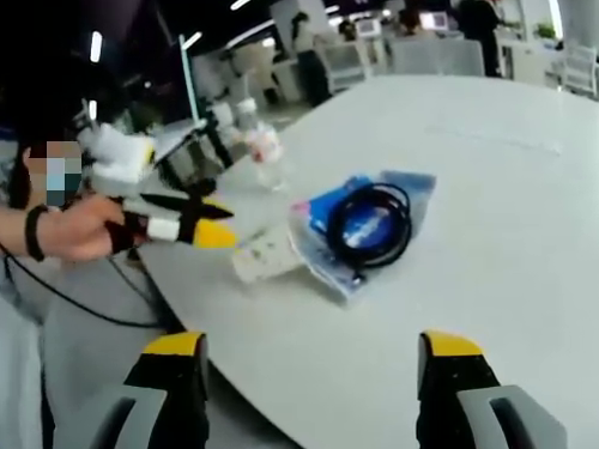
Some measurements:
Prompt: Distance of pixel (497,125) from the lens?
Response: approx. 40.2cm

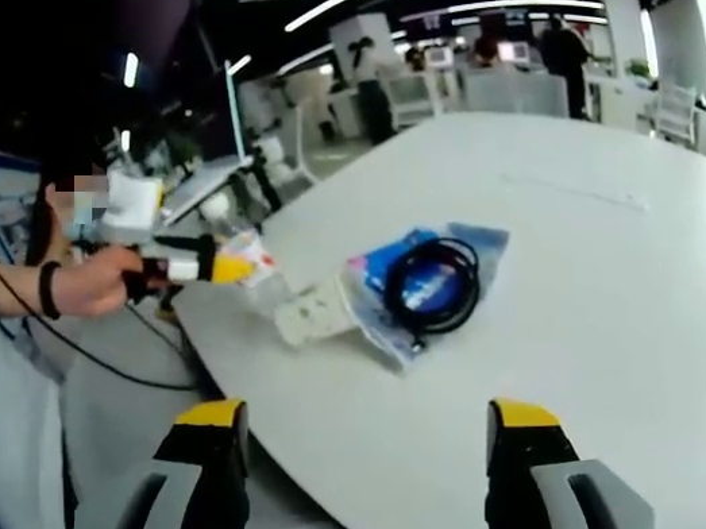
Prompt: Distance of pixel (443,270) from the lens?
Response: approx. 31.0cm

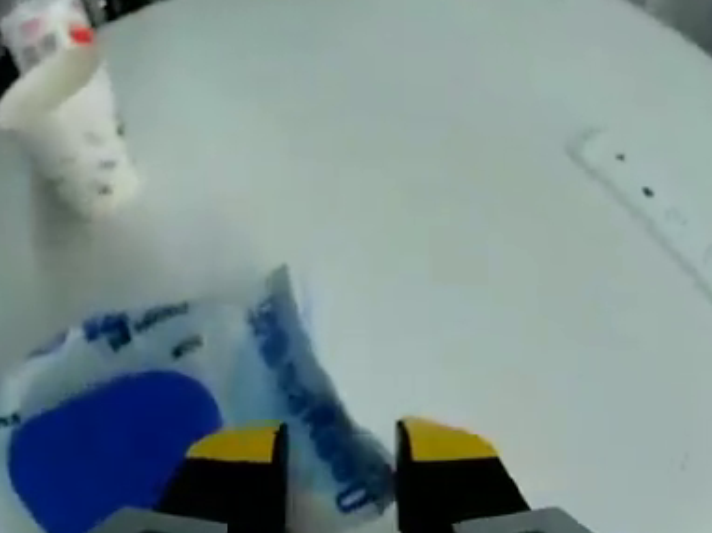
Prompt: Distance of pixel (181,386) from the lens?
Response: approx. 13.6cm

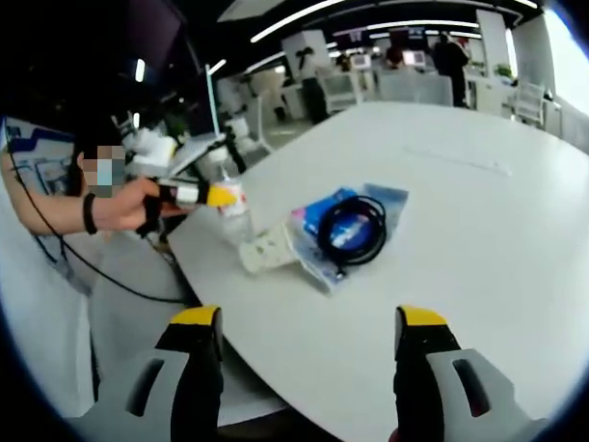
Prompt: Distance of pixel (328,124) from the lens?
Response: approx. 79.3cm

